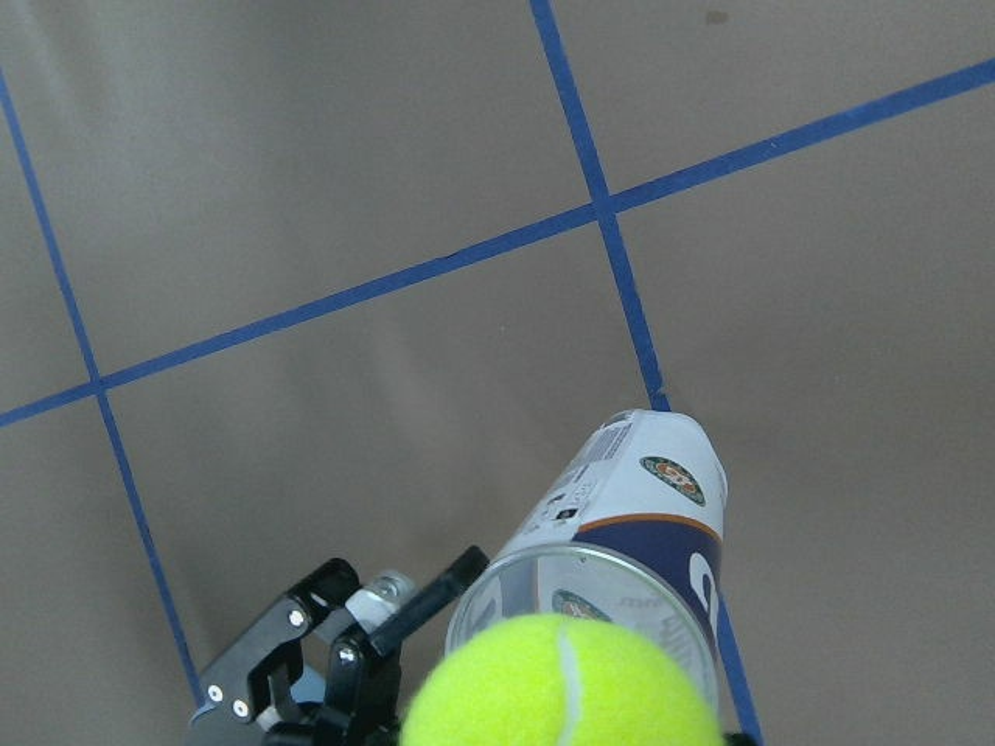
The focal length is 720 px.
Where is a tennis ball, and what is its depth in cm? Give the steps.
Location: (544, 679)
Edge pixels: (426, 679), (689, 679)
Size in pixels = 689 - 426 = 263 px
Physical size: about 5.2 cm
Distance from the camera = focal length * physical size / size in pixels = 720 * 5.2 / 263 = 14.2 cm
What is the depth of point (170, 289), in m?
0.498
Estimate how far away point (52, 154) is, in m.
0.517
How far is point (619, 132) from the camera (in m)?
0.376
